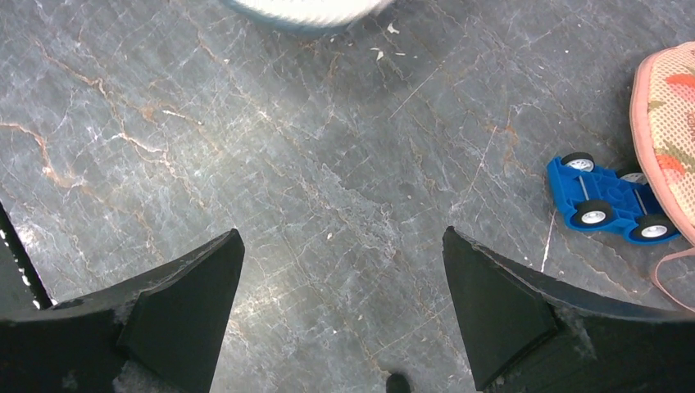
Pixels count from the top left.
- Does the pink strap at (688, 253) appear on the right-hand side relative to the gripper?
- yes
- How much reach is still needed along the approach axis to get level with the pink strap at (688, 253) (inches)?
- ~2.1 in
